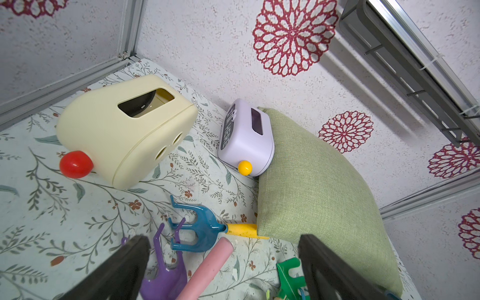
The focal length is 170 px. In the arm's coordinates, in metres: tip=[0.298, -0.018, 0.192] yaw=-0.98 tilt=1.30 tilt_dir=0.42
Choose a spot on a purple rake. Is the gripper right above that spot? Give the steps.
Purple rake: pixel (166, 280)
Going straight down, the gripper lands at: (152, 286)
Error right in the picture: about 0.016 m
Error up in the picture: about 0.008 m
Picture right, in the arm's axes = (cos(yaw), sin(yaw)) = (cos(-0.98), sin(-0.98)) = (0.557, -0.830)
Picture up, in the arm's axes = (-sin(yaw), cos(yaw)) = (0.830, 0.557)
Move = error right * picture right + error up * picture up = 0.016 * (0.557, -0.830) + 0.008 * (0.830, 0.557) = (0.016, -0.009) m
Goal = tip + move = (0.298, -0.018) + (0.016, -0.009) = (0.314, -0.027) m
Distance to move = sqrt(0.016^2 + (-0.009)^2) = 0.018 m
Lined up (within 0.02 m)? 0.018 < 0.02, so yes
